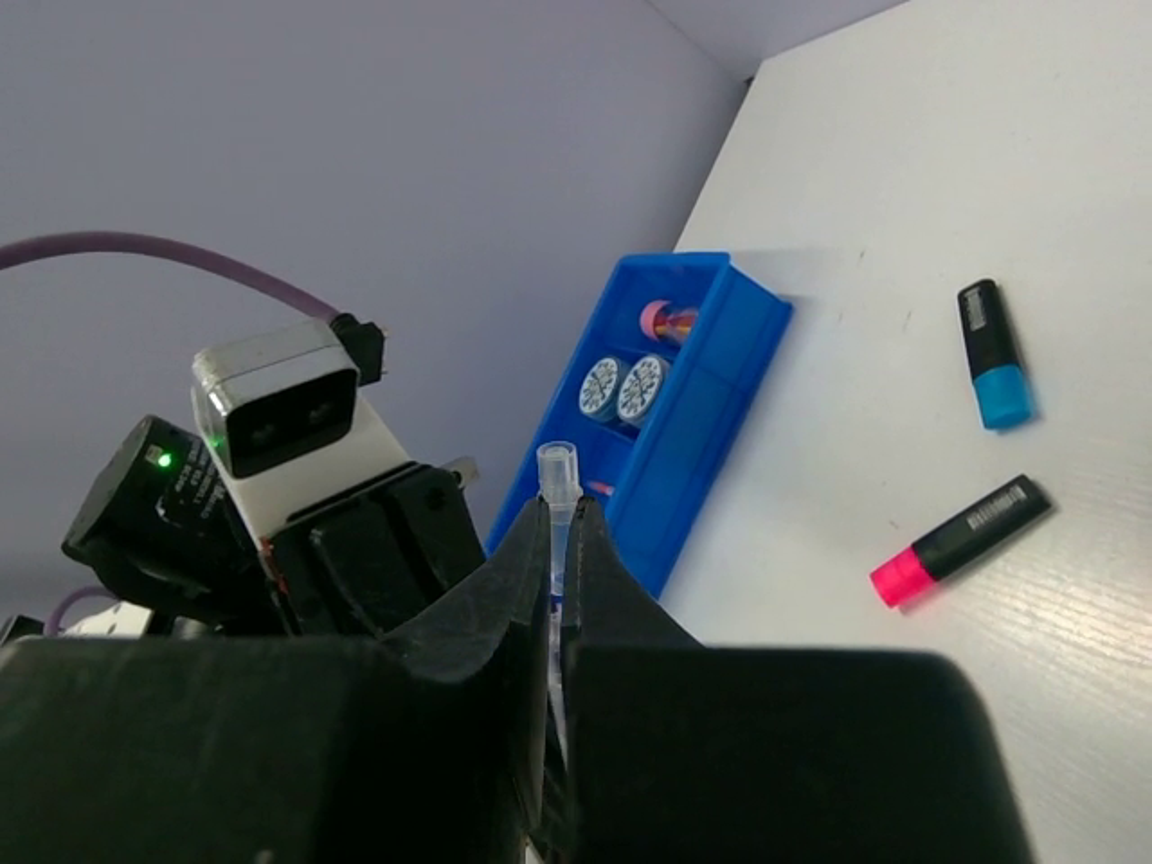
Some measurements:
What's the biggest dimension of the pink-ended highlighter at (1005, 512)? about 10 centimeters
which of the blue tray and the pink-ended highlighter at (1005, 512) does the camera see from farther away the blue tray
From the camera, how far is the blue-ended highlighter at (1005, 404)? about 40 centimeters
